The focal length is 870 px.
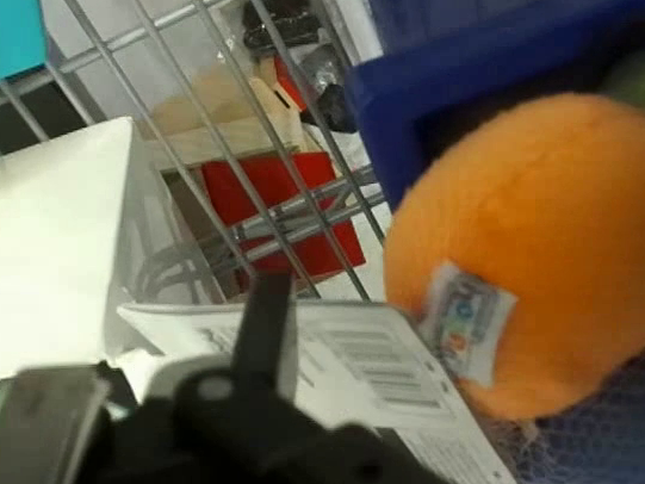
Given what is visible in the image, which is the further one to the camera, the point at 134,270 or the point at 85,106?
the point at 85,106

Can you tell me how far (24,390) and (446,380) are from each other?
95mm

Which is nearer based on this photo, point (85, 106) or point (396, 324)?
point (396, 324)

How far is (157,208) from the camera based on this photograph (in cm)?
34.3

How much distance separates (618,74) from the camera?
202 millimetres

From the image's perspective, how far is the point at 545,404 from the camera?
0.182m

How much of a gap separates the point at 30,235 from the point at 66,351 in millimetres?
70

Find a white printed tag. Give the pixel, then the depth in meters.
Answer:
[470, 321], 0.172 meters

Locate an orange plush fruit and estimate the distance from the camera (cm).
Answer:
[560, 243], 16.4 cm

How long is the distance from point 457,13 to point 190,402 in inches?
6.67

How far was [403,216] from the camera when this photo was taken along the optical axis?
18.9 centimetres

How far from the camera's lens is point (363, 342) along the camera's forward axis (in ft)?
0.607

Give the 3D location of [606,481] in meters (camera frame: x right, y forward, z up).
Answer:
(0.068, 0.206, -0.057)

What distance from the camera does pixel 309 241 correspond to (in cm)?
40.6

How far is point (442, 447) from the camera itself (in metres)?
0.210

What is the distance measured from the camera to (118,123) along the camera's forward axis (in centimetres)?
34.3

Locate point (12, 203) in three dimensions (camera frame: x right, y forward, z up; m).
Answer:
(-0.109, 0.317, 0.014)

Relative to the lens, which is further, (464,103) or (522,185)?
(464,103)
